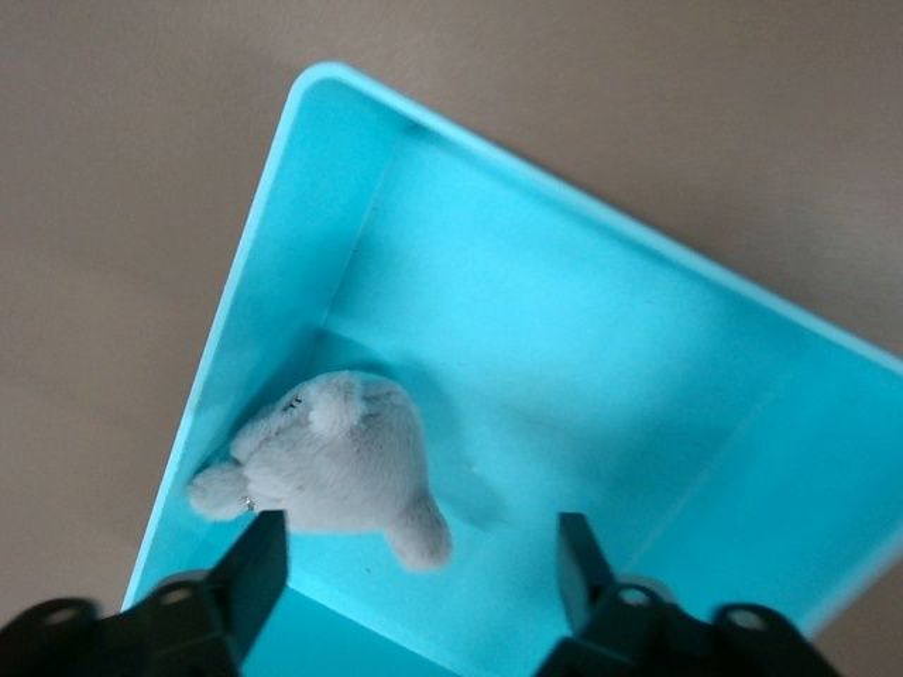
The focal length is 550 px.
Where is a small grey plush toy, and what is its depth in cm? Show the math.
Position in the image: (332, 466)
Endpoints: (315, 533), (355, 371)
Size in the image = √((355 − 315)² + (533 − 371)²) = 167 px
True size ≈ 7.9 cm
Distance = focal length × true size ÷ size in the image = 550 × 7.9 ÷ 167 = 26.0 cm
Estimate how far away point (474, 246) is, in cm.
27.3
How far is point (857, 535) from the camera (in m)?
0.193
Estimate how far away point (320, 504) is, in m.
0.252
